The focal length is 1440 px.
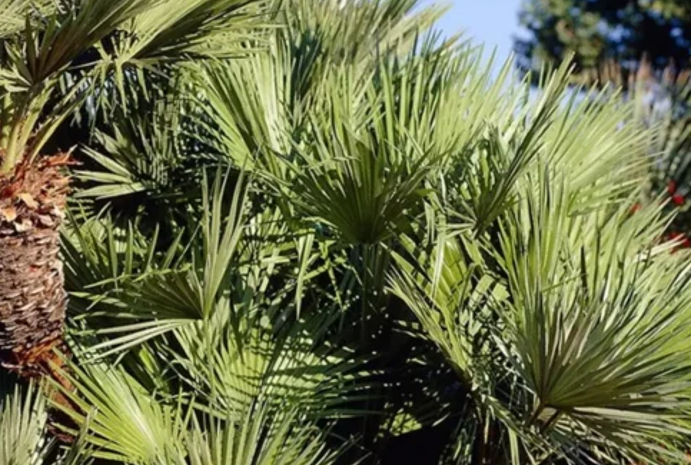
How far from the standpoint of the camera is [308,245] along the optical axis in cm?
573

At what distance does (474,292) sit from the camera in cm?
562

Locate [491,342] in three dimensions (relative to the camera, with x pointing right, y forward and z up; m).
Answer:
(0.55, 5.45, -0.41)

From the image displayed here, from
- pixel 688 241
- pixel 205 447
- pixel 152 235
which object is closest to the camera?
pixel 205 447

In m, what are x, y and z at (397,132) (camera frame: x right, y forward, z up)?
(0.20, 5.67, 0.39)

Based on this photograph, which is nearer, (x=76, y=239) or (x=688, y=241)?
(x=76, y=239)

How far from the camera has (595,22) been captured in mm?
22516

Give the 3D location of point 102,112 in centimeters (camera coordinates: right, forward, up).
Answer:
(-104, 607, 51)

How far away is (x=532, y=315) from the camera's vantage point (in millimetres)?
5112

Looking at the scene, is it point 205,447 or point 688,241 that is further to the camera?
point 688,241

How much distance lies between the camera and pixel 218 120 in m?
5.80

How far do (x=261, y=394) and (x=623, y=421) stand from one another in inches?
52.7

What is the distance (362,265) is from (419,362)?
47 centimetres

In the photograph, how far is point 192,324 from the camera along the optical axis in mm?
5547

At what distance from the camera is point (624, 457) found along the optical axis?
654cm

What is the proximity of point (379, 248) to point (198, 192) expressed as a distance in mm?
888

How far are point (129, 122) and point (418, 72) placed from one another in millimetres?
1225

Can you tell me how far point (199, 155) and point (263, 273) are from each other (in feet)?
2.01

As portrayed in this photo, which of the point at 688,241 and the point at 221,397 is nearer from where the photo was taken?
the point at 221,397

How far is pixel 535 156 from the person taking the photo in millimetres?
5897

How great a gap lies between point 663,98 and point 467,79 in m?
8.65

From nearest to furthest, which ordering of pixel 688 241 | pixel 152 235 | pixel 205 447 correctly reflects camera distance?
pixel 205 447, pixel 152 235, pixel 688 241

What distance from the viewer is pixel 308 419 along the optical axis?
545cm
